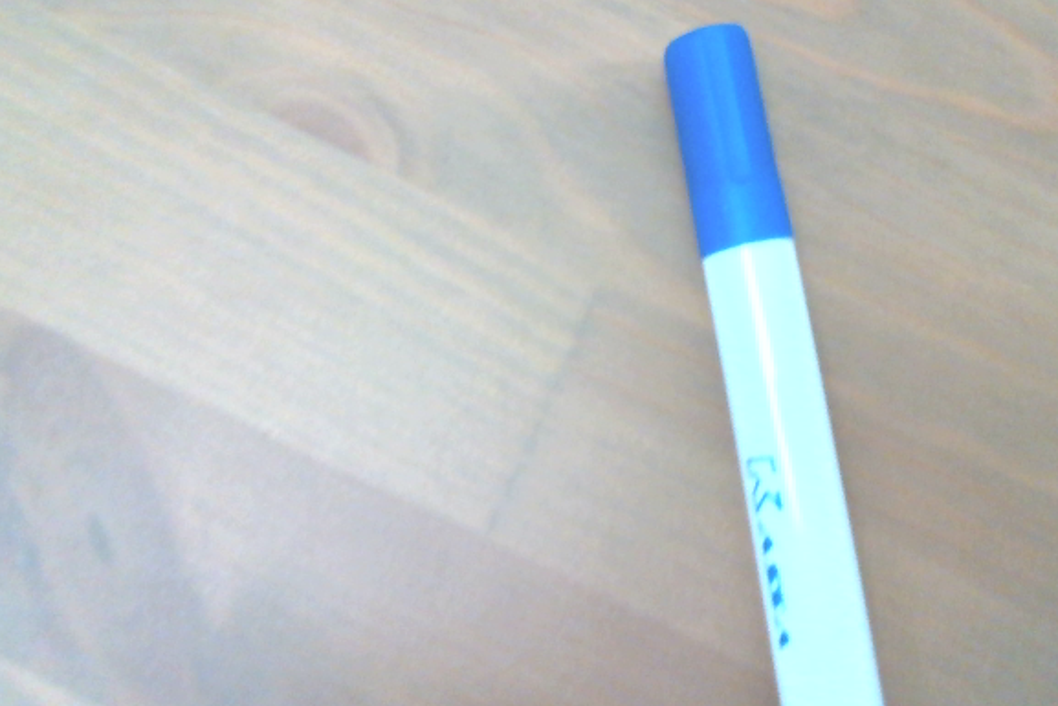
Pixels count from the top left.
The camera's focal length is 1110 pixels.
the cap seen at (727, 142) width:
1.4 cm
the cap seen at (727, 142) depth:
17.5 cm
